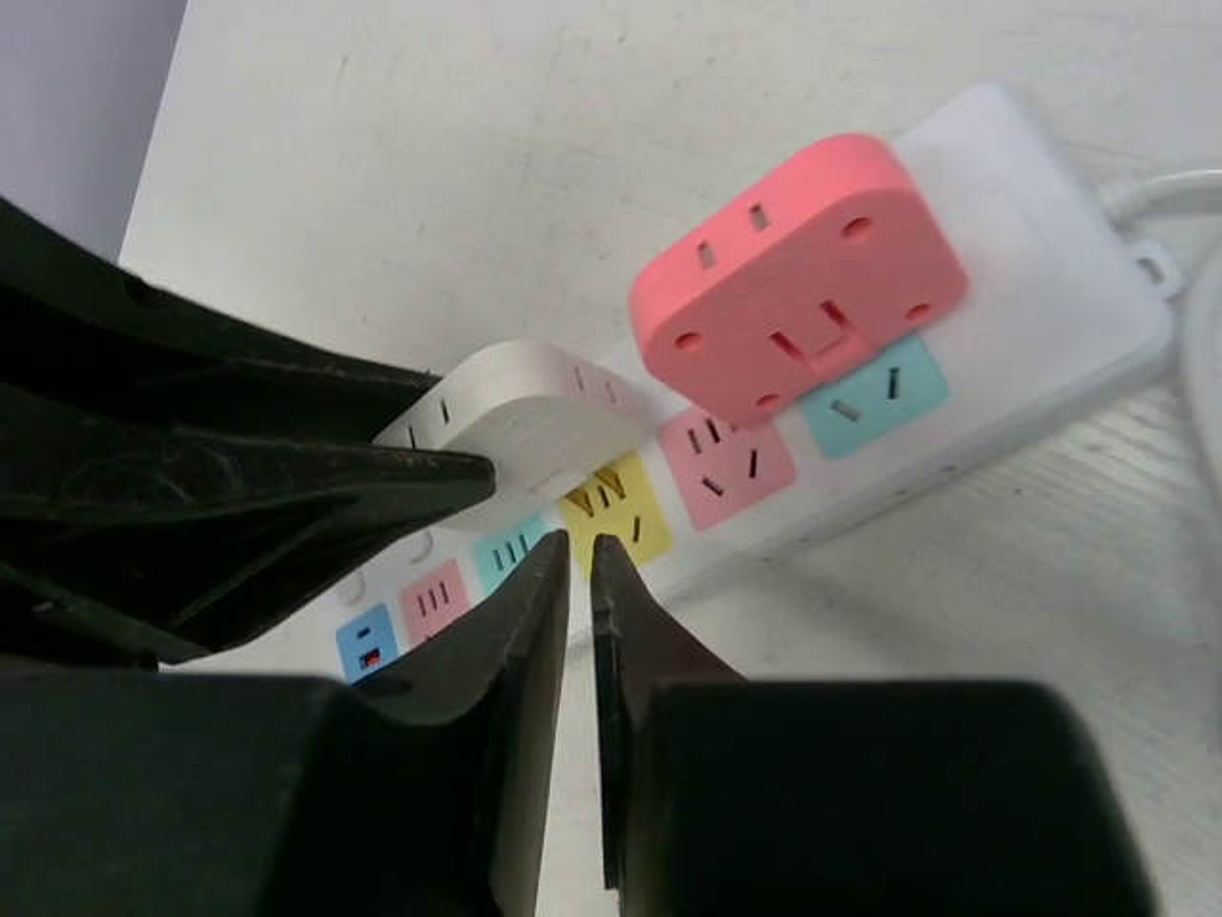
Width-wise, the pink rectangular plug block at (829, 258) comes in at 63 millimeters.
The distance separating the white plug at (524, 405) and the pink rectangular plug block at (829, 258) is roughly 74 millimeters.
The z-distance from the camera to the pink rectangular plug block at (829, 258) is 149 millimeters.
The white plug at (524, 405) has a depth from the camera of 175 millimeters.
